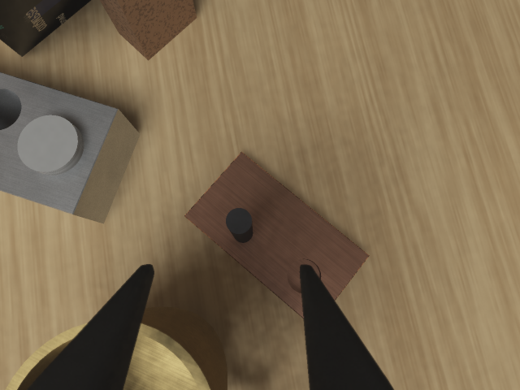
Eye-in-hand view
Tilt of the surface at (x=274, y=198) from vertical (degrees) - 90 deg
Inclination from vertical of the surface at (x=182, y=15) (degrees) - 0 deg
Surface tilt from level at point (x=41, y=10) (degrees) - 61 deg
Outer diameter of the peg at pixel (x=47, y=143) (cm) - 3.4 centimeters
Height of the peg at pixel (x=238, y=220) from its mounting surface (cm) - 6.1 centimeters
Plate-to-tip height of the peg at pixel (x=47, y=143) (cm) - 0.8 centimeters
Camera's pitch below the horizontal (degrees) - 79 deg
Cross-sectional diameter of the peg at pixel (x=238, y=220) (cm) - 1.3 centimeters
